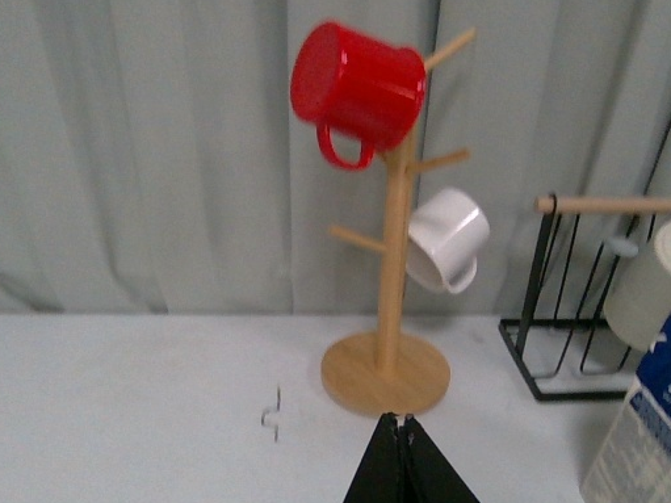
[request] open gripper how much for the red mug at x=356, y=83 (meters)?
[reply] That'd be about 0.089 meters.
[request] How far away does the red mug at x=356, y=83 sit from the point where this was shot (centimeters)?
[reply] Around 33.2 centimeters.
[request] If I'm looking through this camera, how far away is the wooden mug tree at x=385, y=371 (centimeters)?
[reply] About 50.7 centimeters.
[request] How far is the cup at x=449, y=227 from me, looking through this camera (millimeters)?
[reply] It's about 449 millimeters away.
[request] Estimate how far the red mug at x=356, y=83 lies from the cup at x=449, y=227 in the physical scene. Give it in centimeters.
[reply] Around 16.2 centimeters, point to point.
